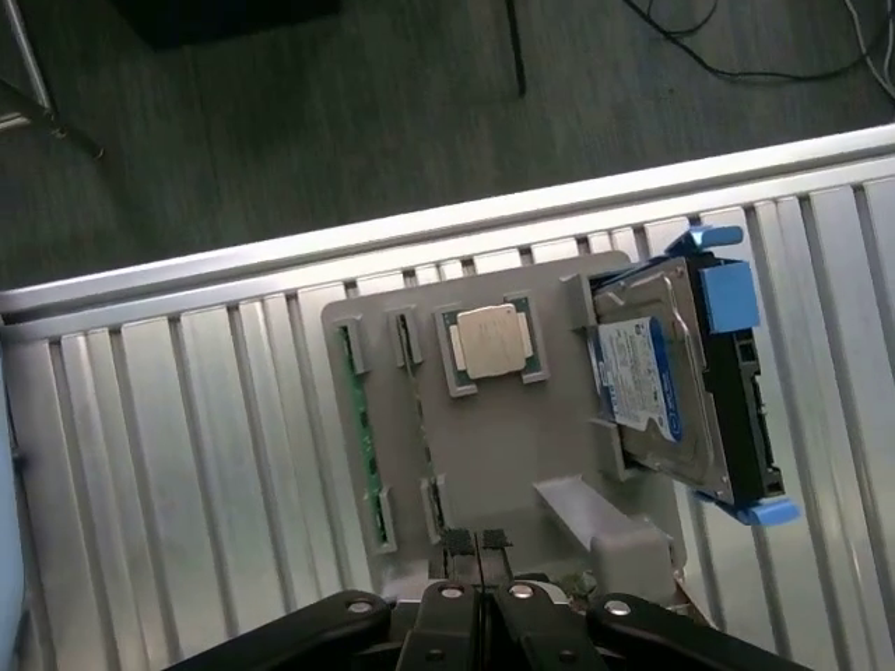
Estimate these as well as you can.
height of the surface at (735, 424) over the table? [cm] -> 15.4cm
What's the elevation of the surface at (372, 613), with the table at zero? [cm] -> 26.8cm
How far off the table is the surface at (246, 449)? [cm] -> 0.0cm
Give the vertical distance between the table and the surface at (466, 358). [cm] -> 2.0cm
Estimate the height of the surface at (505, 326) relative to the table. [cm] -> 2.1cm
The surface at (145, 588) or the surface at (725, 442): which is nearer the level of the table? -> The surface at (145, 588)
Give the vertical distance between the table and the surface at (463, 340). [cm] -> 2.1cm
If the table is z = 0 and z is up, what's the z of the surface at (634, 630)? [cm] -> 27.4cm
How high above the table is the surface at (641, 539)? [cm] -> 14.2cm
